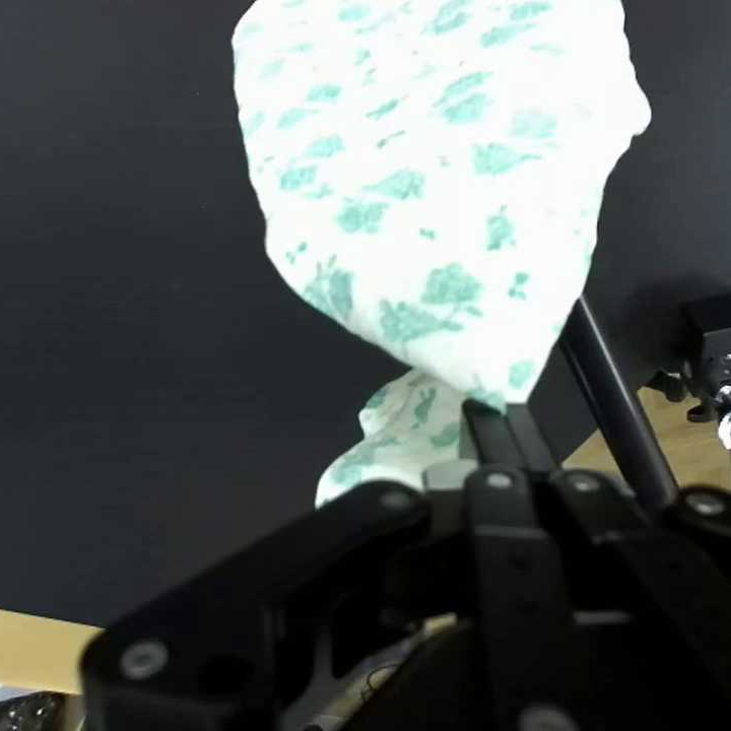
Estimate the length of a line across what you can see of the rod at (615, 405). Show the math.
Real size ≈ 2.0 cm
Edges: (593, 417), (637, 395)
Size in pixels = √((637 - 593)² + (417 - 395)²) = 49 px
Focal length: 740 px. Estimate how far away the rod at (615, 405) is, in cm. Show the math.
Distance = focal length · real size / size in pixels = 740 · 2.0 / 49 = 30.2 cm
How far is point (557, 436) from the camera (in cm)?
61.0
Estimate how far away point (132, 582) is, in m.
0.695
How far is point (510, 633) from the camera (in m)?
0.084
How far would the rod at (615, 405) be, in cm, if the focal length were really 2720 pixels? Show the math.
Distance = focal length · real size / size in pixels = 2720 · 2.0 / 49 = 111.0 cm
